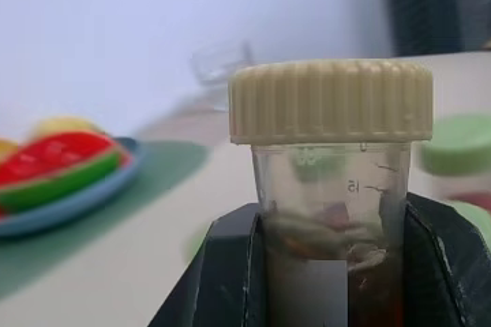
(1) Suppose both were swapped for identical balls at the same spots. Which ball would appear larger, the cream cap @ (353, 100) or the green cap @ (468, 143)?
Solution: the cream cap
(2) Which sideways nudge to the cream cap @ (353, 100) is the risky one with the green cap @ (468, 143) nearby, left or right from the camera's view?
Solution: right
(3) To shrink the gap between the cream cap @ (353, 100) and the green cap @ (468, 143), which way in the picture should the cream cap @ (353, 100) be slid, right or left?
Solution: right
